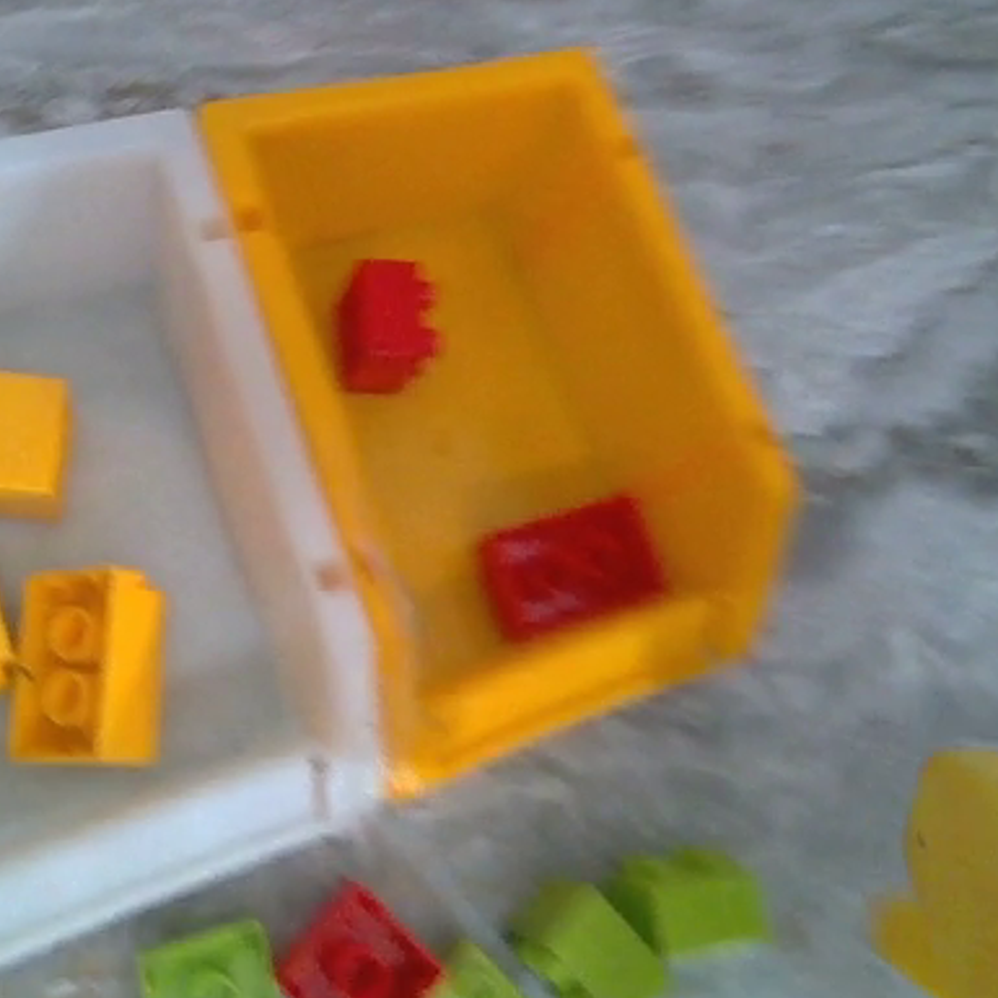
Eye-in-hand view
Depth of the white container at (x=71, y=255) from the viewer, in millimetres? 286 millimetres
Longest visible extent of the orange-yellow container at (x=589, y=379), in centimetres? 18.2 centimetres
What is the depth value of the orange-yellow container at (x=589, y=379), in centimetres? 32.7 centimetres
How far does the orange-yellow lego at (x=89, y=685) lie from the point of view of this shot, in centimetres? 25.3 centimetres
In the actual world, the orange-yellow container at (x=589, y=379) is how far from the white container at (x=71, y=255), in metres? 0.163 metres
